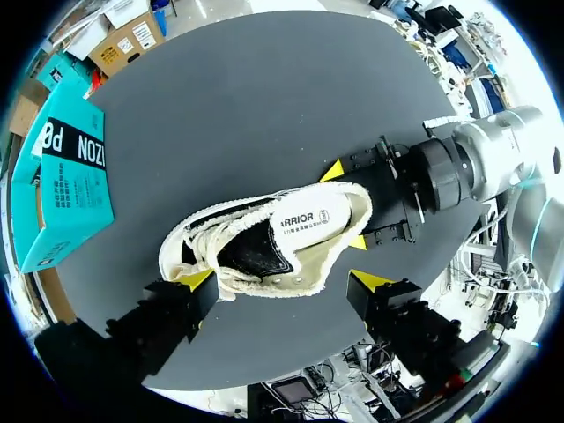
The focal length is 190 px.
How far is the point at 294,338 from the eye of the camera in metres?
0.237

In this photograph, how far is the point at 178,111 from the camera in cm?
22.0

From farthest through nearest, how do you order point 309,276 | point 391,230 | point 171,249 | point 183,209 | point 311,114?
1. point 311,114
2. point 183,209
3. point 391,230
4. point 171,249
5. point 309,276

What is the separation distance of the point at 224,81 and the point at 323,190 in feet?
0.741

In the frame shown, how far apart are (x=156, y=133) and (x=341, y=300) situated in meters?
0.374

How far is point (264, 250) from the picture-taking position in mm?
145

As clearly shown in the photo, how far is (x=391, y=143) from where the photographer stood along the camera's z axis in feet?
0.867

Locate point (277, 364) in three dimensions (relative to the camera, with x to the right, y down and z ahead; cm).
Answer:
(-1.1, 26.5, 23.2)

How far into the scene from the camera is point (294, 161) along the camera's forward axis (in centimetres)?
24.1

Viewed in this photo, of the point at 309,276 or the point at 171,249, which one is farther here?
the point at 171,249

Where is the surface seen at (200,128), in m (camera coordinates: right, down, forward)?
(-0.116, -0.111, 0.225)

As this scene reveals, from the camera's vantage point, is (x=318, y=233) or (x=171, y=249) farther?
(x=318, y=233)

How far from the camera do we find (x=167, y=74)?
216 mm

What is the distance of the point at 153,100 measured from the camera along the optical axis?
0.213m

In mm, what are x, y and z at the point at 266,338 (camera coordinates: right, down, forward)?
(-26, 199, 231)

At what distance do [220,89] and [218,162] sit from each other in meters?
0.120

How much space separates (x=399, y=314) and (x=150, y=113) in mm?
363

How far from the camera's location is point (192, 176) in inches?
8.76

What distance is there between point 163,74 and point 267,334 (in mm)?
468

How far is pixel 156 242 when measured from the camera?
21.3 cm

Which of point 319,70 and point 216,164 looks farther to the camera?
point 319,70

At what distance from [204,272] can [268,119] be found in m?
0.214

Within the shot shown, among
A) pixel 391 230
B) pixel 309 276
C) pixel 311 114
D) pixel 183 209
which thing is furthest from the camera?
pixel 311 114
